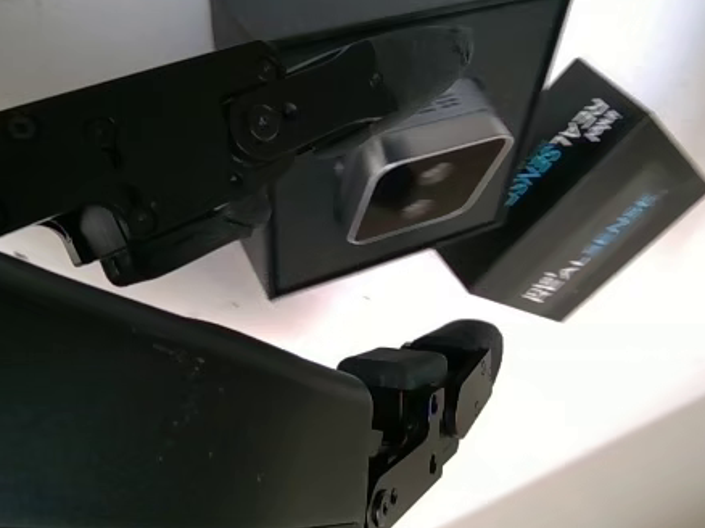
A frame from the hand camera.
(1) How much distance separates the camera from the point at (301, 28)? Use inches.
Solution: roughly 5.3 inches
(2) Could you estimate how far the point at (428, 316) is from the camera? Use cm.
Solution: roughly 33.7 centimetres
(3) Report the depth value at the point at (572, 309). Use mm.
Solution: roughly 308 millimetres
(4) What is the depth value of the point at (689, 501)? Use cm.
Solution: roughly 103.7 centimetres
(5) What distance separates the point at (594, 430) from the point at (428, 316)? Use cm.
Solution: roughly 46.9 centimetres
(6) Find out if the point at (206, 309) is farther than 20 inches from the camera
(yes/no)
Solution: no
